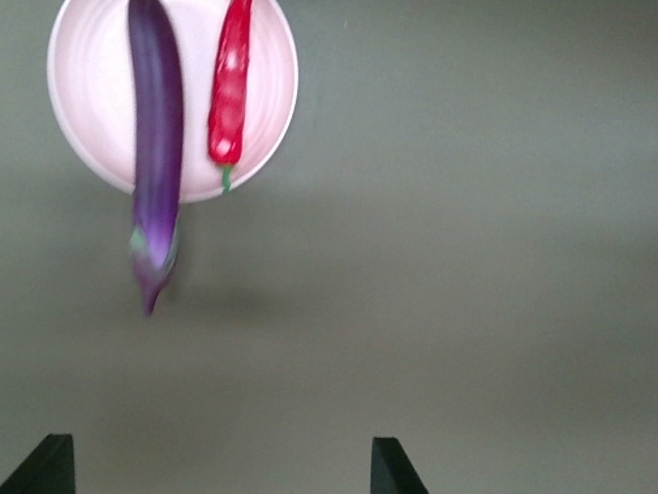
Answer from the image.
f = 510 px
The sideways correction needed to align the end effector with the eggplant at (157, 121) is 6.7 centimeters to the left.
From the hand's current position, the pink plate at (91, 81) is to the left.
The gripper, to aim squarely at the pink plate at (91, 81), must move in the image up.
For the arm to point straight at the eggplant at (157, 121), its up/down shift in the gripper's own frame is 14.5 centimeters up.
